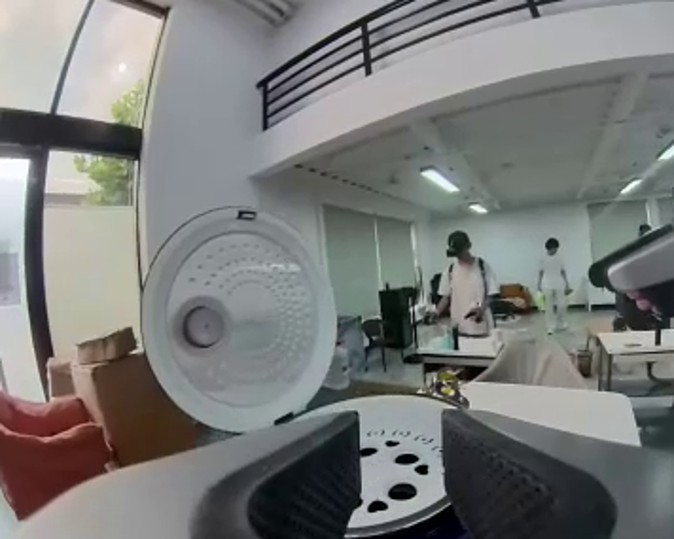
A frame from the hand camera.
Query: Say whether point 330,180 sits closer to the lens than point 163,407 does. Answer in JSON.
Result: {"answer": false}
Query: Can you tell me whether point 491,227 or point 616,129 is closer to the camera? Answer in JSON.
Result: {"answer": "point 616,129"}
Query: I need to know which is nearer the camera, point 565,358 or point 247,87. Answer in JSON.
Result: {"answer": "point 565,358"}
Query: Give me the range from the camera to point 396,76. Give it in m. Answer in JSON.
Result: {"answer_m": 2.03}
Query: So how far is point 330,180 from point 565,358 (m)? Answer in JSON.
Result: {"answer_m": 4.01}
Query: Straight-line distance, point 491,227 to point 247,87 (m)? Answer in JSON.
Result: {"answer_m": 4.86}
